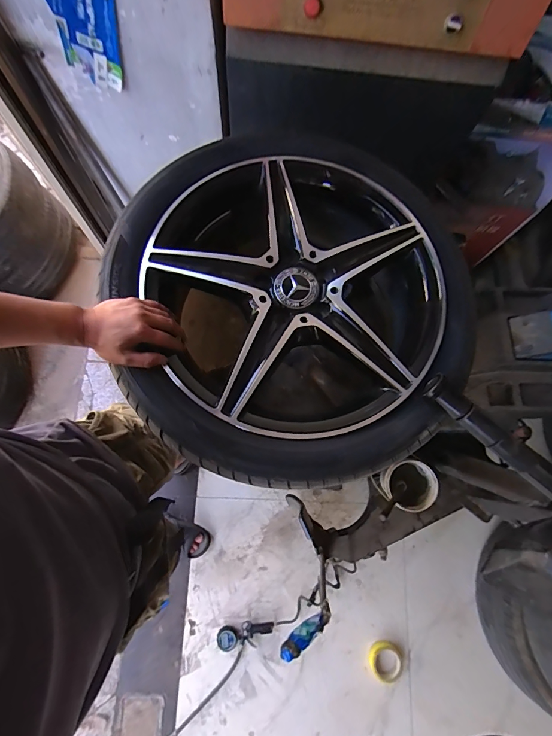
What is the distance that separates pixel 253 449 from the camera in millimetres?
497

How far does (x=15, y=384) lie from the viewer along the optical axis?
1.229 metres

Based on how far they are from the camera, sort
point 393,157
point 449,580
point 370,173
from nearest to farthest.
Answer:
point 370,173, point 393,157, point 449,580

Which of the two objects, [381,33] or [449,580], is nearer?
[381,33]

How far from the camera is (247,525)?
1254mm

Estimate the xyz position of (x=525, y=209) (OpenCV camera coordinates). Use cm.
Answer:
(83.6, -53.1, 119.8)

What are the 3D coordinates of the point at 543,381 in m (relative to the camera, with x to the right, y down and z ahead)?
(0.640, 0.032, 0.856)

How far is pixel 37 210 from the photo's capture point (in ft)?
3.735

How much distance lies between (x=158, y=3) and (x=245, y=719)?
1803 mm

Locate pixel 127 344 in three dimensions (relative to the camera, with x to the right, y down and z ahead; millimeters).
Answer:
(-202, -32, 486)

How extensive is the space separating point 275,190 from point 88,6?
1.436ft

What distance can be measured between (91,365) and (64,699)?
3.928 ft

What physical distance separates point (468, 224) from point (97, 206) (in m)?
1.234

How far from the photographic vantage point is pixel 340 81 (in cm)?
71.1

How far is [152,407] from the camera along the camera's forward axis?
1.662 ft

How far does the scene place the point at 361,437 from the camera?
52.0 cm

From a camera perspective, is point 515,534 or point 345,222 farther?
point 345,222

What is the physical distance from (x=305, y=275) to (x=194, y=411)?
0.925 feet

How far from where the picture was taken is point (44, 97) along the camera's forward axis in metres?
0.725

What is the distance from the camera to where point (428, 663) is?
1.200 m

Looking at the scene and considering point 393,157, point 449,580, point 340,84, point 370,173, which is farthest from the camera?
point 449,580

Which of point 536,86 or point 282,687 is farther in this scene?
point 282,687

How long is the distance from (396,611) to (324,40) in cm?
153.5
